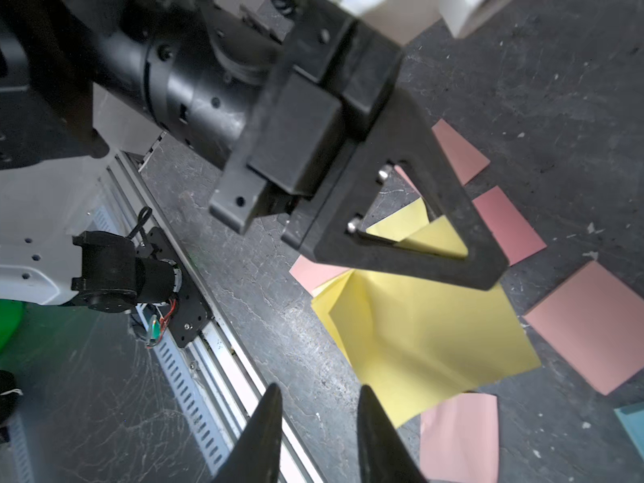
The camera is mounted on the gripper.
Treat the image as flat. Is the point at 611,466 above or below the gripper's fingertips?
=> Below
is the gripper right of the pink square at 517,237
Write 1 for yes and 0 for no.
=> 0
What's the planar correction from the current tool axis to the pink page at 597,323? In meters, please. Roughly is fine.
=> Right by 0.25 meters, then down by 0.08 meters
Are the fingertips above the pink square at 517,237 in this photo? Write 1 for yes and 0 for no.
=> 0
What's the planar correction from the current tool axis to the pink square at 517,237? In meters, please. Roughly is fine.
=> Right by 0.20 meters, then down by 0.03 meters
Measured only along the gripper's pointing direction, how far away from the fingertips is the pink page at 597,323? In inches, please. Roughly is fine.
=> 5 inches
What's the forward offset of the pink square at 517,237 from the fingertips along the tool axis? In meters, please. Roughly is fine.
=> 0.19 meters
